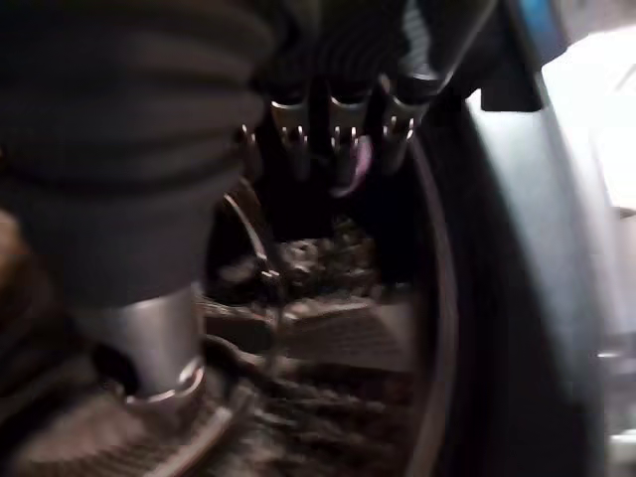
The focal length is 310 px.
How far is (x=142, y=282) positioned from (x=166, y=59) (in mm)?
47

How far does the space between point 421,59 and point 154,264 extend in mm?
80

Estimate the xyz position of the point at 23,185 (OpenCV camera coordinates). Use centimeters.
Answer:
(-4.9, -1.2, 5.5)

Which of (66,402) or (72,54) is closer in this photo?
(72,54)

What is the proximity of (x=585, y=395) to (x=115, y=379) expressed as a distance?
148 millimetres

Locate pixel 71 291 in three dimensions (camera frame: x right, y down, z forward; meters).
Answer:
(-0.052, 0.009, 0.072)

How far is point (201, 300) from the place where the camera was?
0.300 feet

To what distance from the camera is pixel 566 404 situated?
10.5cm

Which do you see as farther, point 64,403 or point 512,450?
point 64,403

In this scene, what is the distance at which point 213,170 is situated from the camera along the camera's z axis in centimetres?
6.8

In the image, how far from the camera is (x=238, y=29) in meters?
0.052

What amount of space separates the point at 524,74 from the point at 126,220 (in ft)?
0.491

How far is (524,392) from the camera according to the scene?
0.365ft

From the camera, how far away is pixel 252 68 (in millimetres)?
62

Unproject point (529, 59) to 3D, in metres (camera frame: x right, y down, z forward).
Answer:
(0.088, -0.076, 0.122)

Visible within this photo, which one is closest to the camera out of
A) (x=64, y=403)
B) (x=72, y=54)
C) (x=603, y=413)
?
(x=72, y=54)

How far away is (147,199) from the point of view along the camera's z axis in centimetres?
6.1

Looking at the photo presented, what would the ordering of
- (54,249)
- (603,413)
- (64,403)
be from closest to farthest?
1. (54,249)
2. (603,413)
3. (64,403)

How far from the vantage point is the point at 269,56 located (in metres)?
0.064

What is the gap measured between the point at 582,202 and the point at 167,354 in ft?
0.499

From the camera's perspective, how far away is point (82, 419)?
15.0 centimetres

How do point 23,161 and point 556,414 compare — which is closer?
point 23,161
